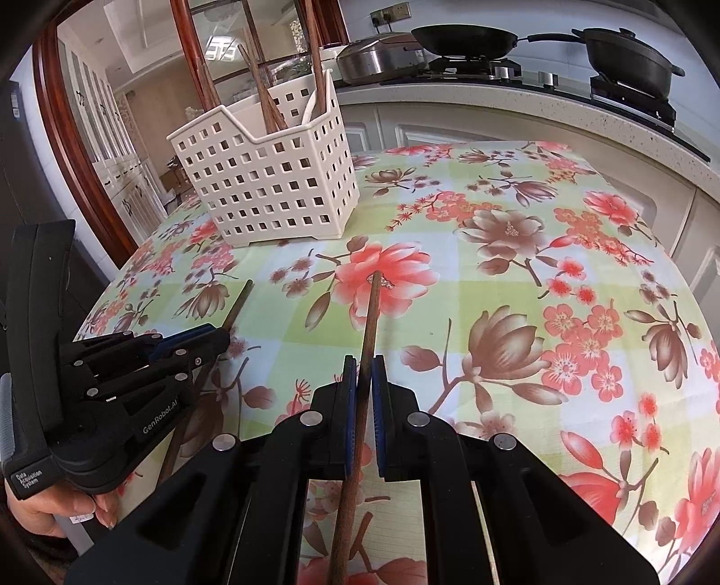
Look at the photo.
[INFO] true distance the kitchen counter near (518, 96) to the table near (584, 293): 37 centimeters
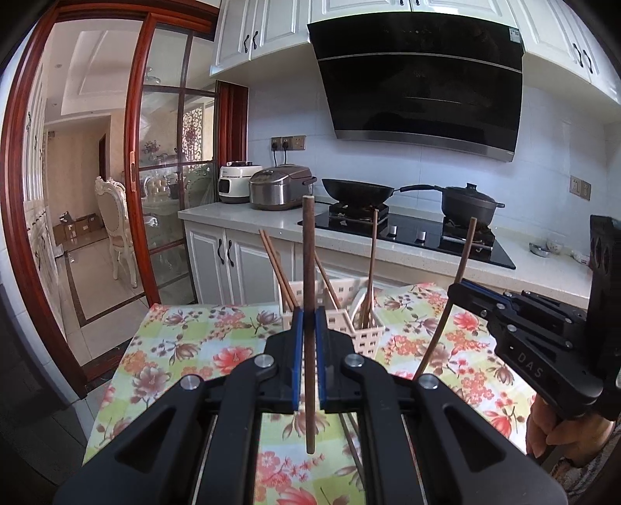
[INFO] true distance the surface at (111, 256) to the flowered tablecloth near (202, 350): 250 centimeters
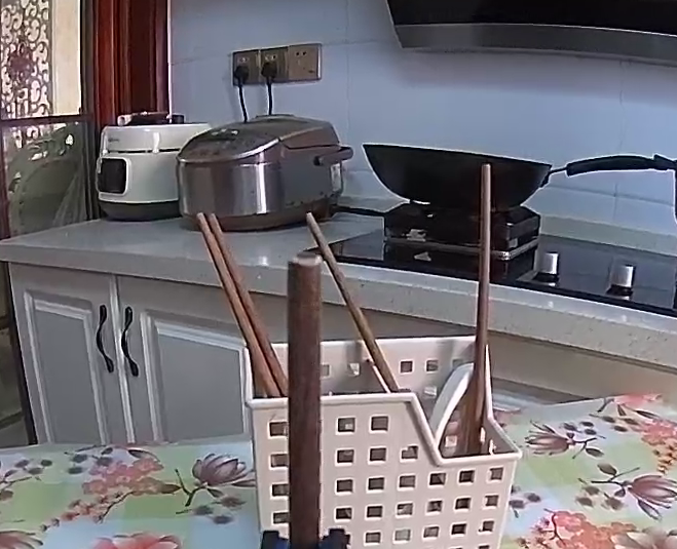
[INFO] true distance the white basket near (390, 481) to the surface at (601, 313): 46 centimeters
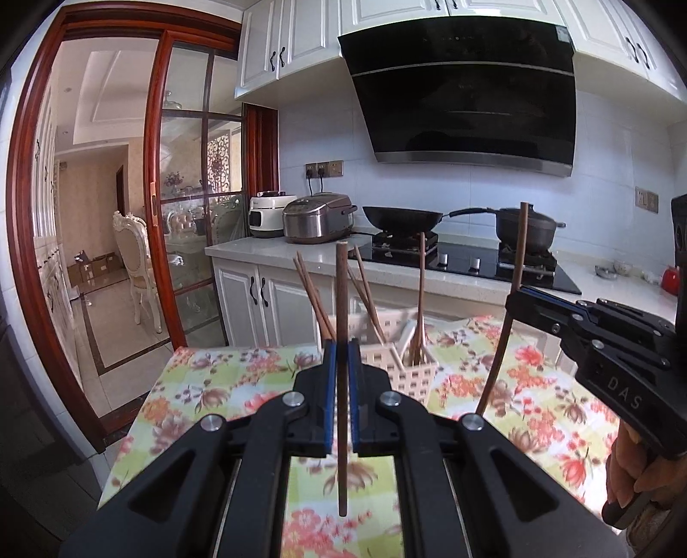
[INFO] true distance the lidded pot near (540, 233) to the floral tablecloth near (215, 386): 95 centimeters
